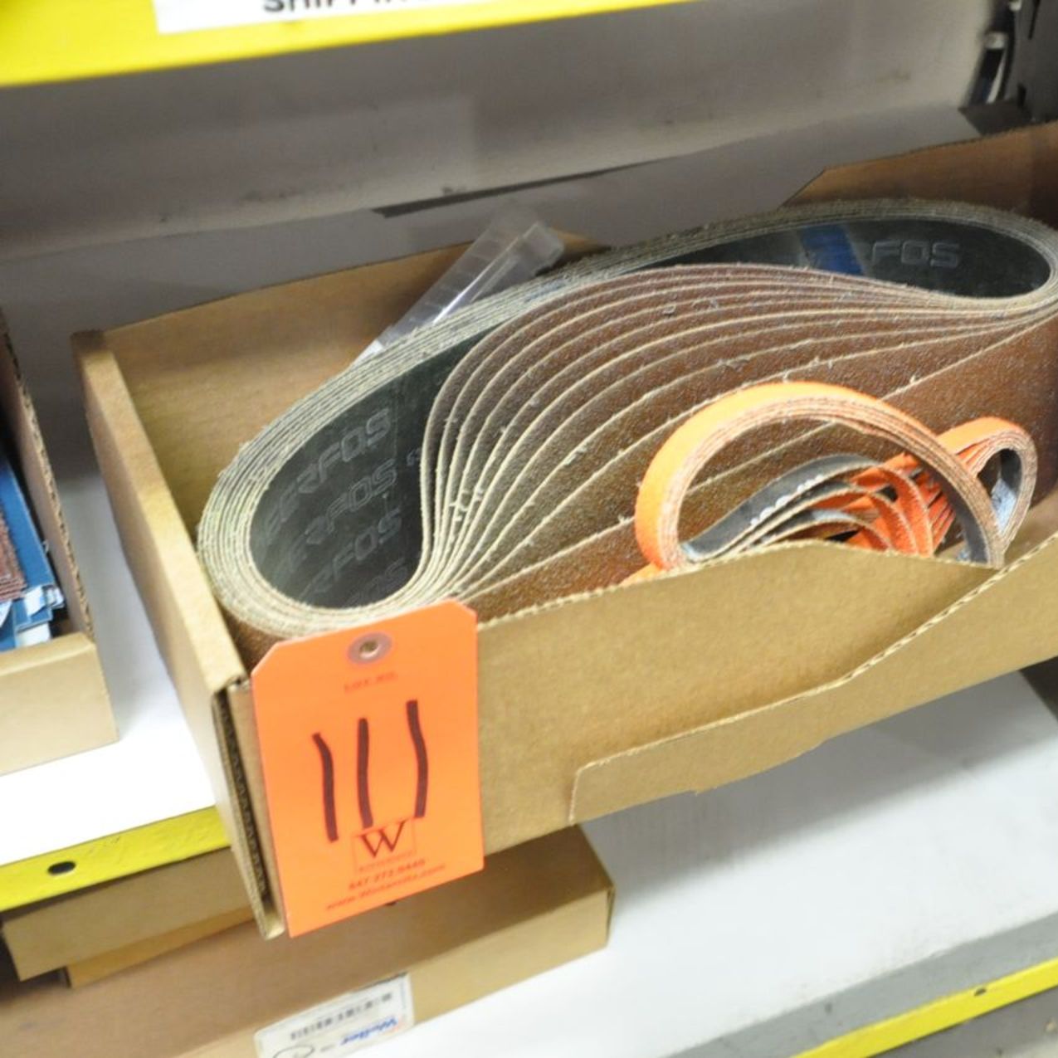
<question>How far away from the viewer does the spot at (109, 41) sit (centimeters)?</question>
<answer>83.7 cm</answer>
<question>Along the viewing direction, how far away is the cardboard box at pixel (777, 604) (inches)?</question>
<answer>39.0 in</answer>
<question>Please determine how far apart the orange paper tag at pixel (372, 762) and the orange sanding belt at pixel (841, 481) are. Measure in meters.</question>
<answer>0.281 m</answer>
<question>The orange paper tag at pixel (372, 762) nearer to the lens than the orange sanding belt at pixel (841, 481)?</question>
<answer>yes</answer>
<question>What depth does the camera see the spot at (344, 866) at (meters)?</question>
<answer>0.970 m</answer>
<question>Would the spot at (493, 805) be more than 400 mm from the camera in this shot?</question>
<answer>yes</answer>
